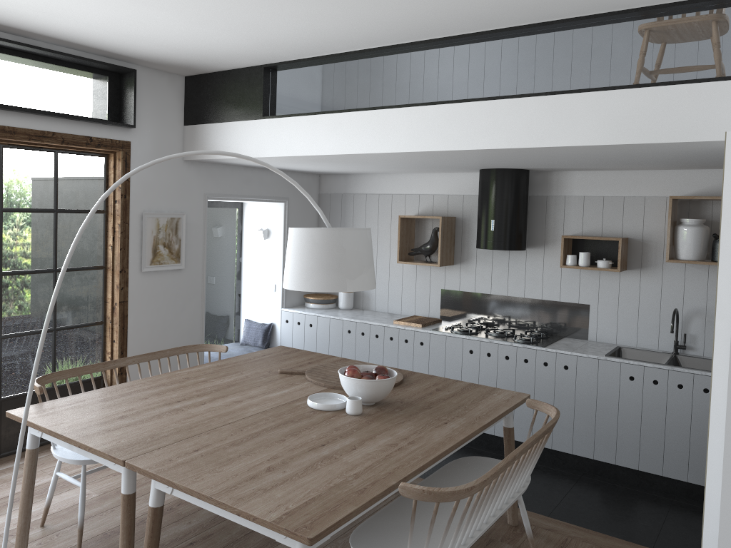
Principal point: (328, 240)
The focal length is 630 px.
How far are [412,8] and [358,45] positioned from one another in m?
0.82

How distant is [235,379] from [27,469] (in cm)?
116

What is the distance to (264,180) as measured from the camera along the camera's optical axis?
6125mm

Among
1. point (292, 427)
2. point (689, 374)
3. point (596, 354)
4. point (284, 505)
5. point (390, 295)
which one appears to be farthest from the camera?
point (390, 295)

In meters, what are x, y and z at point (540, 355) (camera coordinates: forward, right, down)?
(4.88, 1.64, 0.89)

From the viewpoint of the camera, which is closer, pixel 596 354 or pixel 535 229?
pixel 596 354

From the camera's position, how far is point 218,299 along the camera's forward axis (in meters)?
6.54

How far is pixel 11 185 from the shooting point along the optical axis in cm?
429

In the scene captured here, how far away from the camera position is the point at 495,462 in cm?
334

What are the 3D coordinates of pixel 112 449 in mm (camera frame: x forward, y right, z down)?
(2605, -892, 866)

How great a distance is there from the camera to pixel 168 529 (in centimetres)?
344

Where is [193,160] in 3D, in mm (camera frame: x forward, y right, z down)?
(5358, -1157, -674)

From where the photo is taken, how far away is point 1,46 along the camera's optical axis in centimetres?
413

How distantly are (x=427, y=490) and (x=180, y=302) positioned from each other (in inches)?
140

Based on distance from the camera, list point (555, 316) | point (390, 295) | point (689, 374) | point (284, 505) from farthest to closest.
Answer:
point (390, 295), point (555, 316), point (689, 374), point (284, 505)

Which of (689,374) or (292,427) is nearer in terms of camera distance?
(292,427)

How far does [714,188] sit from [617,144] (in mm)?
1935

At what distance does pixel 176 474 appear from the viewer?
2.38 metres

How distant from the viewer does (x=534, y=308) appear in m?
5.48

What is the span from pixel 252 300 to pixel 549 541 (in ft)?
13.0

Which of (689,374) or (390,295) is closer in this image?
(689,374)

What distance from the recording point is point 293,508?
214 centimetres

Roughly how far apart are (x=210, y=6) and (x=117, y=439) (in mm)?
2247
